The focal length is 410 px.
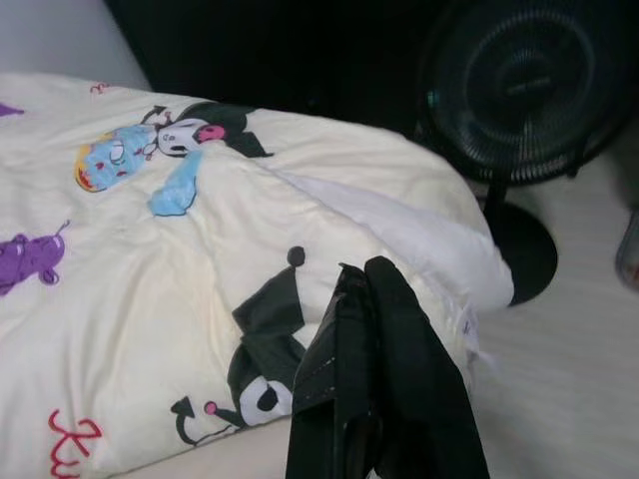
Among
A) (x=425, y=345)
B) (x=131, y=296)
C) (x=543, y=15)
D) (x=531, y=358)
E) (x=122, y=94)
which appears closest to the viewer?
(x=425, y=345)

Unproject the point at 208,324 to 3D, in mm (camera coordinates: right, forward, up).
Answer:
(-104, 367, -76)

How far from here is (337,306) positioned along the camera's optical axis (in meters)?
0.08

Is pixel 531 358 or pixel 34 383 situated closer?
pixel 34 383

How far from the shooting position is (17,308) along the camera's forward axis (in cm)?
43.9

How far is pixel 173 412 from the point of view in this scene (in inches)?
13.61

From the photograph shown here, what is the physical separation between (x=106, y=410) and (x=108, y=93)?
60.2 centimetres

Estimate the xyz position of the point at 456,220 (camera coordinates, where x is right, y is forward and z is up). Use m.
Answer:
(0.170, 0.524, 0.025)

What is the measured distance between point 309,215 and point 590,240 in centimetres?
83.8

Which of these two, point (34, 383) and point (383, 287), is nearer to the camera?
point (383, 287)

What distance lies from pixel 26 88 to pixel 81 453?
0.71 metres

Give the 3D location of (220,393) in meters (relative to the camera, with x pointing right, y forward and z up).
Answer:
(-0.088, 0.348, -0.131)

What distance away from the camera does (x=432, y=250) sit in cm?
42.7

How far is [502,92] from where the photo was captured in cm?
64.7

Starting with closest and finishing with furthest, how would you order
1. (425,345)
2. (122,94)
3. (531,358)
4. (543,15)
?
(425,345) → (543,15) → (122,94) → (531,358)

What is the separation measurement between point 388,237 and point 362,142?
0.20 metres

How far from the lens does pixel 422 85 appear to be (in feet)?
2.11

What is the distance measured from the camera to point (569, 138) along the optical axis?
25.92 inches

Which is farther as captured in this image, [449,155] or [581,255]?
[581,255]

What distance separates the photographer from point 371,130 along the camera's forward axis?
22.62 inches

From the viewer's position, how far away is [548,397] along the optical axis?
0.82 m

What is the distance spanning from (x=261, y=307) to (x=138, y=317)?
0.12 meters

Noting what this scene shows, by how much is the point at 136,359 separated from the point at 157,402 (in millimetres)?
42
